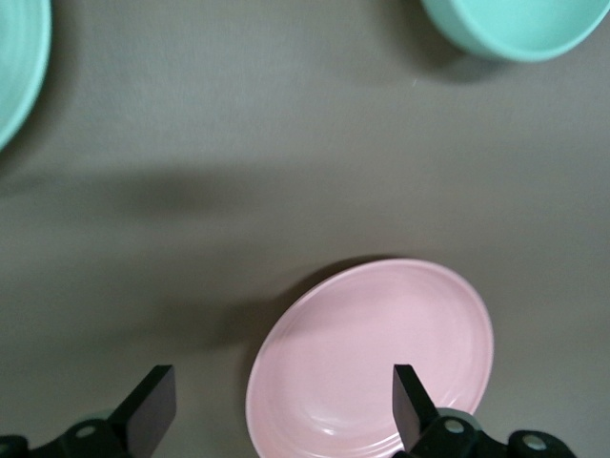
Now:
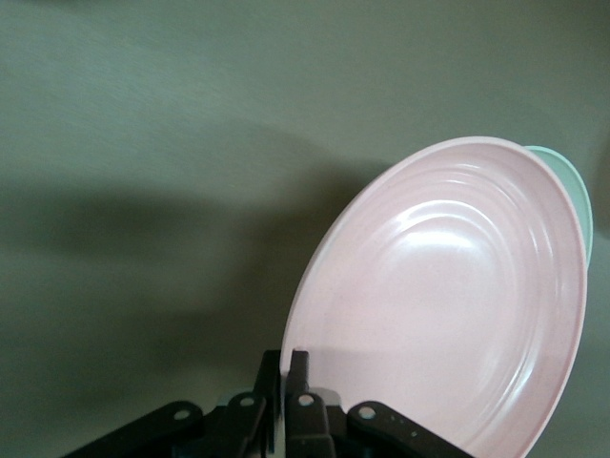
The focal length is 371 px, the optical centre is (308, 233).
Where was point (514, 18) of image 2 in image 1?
out of view
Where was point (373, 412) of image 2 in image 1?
on the gripper
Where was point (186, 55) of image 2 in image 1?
[567, 75]
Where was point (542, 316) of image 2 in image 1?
out of view
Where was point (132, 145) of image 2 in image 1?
[542, 143]
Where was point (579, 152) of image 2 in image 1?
out of view
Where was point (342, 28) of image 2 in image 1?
out of view
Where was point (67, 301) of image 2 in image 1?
[514, 245]
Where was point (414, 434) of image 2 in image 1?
on the gripper
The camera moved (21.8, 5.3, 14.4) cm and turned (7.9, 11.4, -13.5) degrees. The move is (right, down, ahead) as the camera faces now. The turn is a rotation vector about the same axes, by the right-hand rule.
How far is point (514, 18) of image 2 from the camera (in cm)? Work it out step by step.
Same point in image 1: out of view, so can't triangulate
Estimated depth ≈ 26.6 cm
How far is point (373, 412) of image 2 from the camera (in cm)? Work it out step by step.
Same point in image 1: it moves with the camera, so can't triangulate
Estimated depth ≈ 10.8 cm
